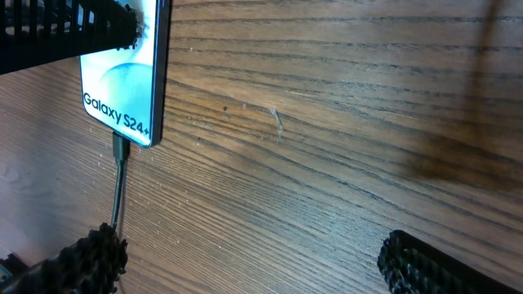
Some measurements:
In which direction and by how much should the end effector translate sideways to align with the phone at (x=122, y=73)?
Should be 8.8 centimeters left.

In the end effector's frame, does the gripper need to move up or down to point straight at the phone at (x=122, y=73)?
You'd move up.

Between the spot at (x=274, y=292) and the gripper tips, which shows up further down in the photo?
The spot at (x=274, y=292) is further down in the photo.

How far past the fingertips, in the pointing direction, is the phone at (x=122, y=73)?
Still 10.0 centimeters.

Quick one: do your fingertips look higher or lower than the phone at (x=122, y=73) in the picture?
In the picture, the fingertips appear lower than the phone at (x=122, y=73).

